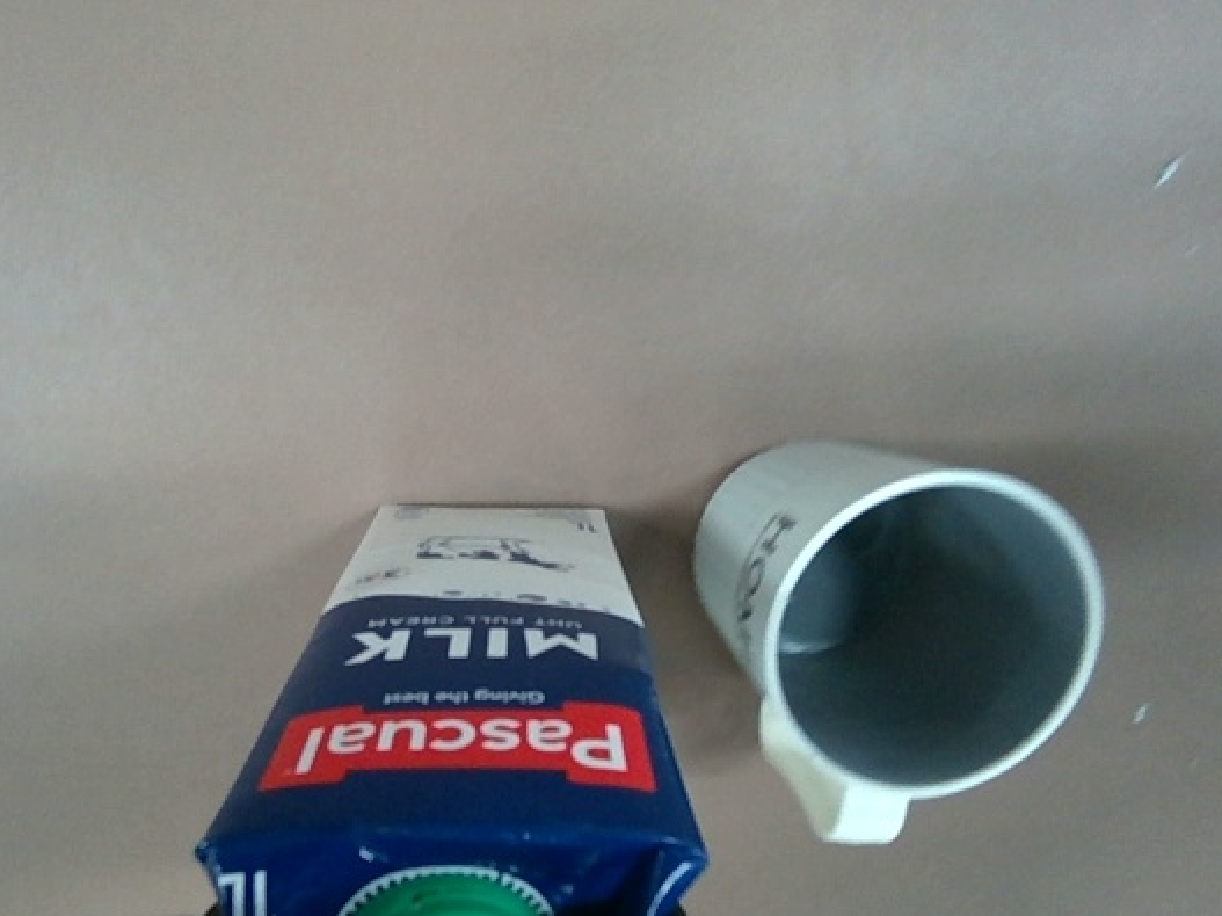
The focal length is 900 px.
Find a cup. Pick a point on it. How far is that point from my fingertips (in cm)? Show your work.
Where the fingertips would meet: at (461, 906), depth ≈ 16.4 cm
Cup: at (910, 604), depth ≈ 29.2 cm
Ahead = object depth - fingertip depth = 29.2 - 16.4 = 12.8 cm
Right of the fingertips ≈ 13.8 cm
Down from the fingertips ≈ -5.0 cm
Distance = √(ahead² + right² + down²) = √(12.8² + 13.8² + (-5.0)²) = 19.5 cm
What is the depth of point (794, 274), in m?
0.284
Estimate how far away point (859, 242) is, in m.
0.282
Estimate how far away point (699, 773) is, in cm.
32.6
